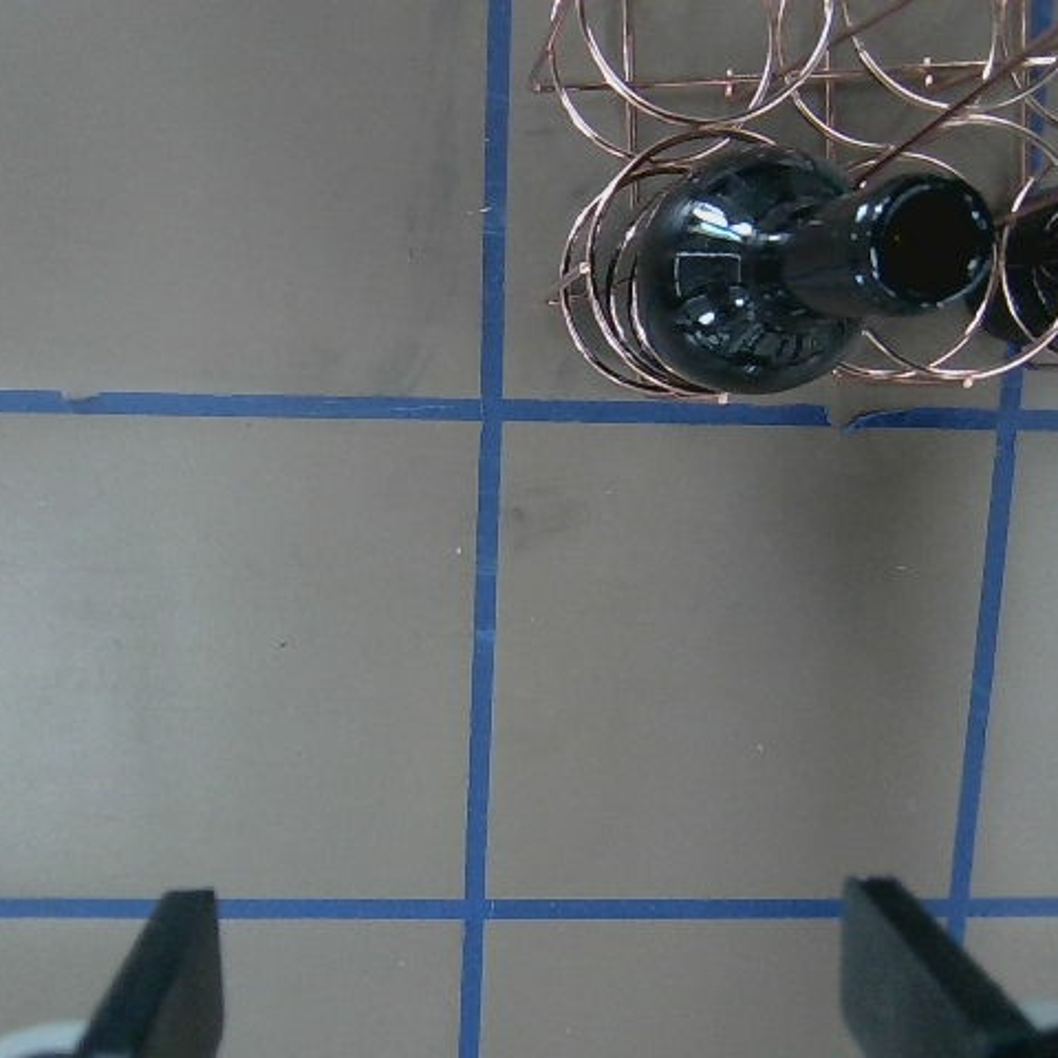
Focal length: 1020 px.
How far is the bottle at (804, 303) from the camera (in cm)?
28.6
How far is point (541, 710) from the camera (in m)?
0.478
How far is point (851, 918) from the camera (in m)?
0.143
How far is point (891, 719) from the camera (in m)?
0.484
